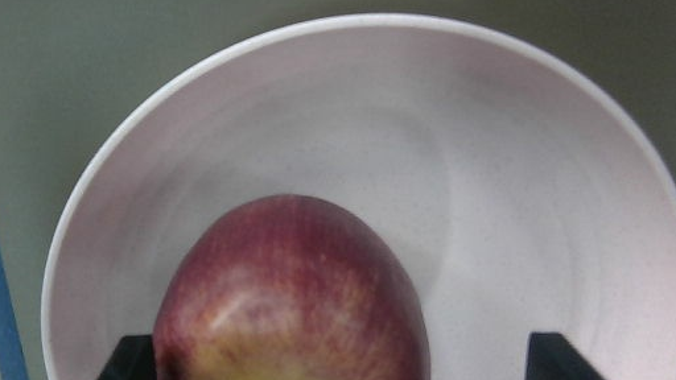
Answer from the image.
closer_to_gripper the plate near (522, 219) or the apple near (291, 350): The apple.
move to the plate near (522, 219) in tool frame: Right 61 mm; up 24 mm; forward 47 mm.
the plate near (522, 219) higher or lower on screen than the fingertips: Higher.
